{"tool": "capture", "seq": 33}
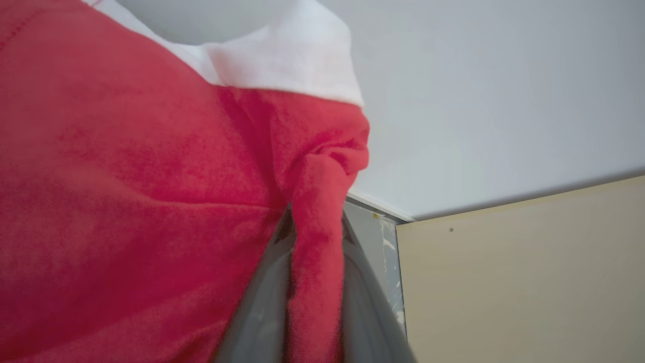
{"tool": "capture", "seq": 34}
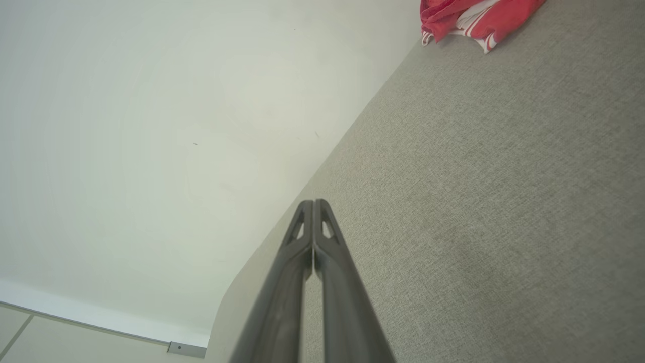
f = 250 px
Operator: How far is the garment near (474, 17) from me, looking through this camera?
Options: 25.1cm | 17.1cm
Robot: 25.1cm
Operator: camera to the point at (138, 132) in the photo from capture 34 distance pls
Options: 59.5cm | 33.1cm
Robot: 59.5cm
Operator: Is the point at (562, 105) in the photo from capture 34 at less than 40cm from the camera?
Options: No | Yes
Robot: Yes
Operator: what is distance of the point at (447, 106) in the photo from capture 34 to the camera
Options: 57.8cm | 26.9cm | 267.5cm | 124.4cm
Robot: 26.9cm
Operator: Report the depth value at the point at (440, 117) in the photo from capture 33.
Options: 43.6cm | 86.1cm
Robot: 43.6cm
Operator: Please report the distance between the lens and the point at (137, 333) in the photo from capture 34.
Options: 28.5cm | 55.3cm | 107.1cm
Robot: 107.1cm
